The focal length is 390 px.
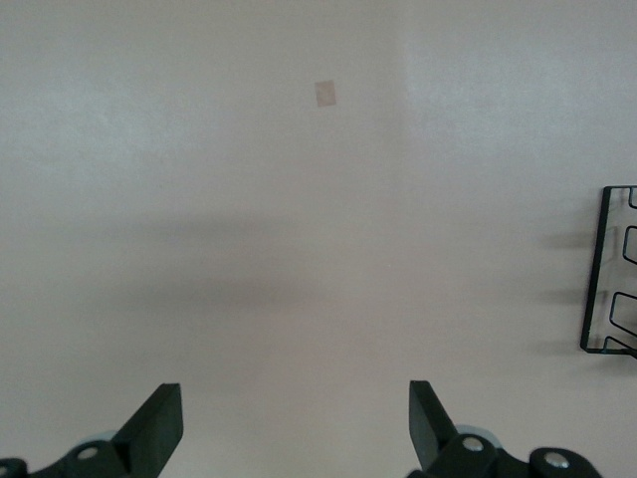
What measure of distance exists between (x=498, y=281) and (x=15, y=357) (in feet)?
2.399

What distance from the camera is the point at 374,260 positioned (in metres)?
0.527

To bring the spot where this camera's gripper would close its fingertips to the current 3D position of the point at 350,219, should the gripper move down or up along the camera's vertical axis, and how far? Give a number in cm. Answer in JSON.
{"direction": "up", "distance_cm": 9.4}

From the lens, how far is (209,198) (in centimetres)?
52.3

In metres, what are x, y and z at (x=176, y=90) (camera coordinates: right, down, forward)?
(-0.187, -0.198, 0.494)

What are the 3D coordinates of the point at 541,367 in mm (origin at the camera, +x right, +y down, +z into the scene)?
(314, 177, 545)

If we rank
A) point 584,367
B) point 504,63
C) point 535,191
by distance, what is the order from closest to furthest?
point 504,63 < point 535,191 < point 584,367

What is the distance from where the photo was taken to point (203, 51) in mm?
482

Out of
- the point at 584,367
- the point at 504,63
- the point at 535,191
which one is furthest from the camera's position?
the point at 584,367

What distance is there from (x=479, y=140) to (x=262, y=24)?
306 mm

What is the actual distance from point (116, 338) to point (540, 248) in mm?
619

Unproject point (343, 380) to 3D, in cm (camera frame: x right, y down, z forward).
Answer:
(3.3, 20.3, 56.9)

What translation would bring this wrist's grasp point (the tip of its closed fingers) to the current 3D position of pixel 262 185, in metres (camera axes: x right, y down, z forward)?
(-0.069, -0.139, 0.350)

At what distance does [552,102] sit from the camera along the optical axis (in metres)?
0.469

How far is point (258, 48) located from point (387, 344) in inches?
16.95

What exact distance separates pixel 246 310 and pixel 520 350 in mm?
393

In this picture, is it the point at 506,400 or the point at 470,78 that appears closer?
the point at 470,78

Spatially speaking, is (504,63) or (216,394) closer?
(504,63)

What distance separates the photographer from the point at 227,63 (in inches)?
19.02

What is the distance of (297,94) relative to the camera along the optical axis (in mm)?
486

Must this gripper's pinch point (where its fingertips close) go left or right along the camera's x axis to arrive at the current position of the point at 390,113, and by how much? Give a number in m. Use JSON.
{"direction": "right", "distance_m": 0.097}

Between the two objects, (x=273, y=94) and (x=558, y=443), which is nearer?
(x=273, y=94)

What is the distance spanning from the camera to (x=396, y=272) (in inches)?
20.79

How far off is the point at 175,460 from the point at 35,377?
0.257m

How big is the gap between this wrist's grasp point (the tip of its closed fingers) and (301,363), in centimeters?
42.0

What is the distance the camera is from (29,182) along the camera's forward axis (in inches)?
21.01

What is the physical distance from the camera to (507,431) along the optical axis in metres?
0.571
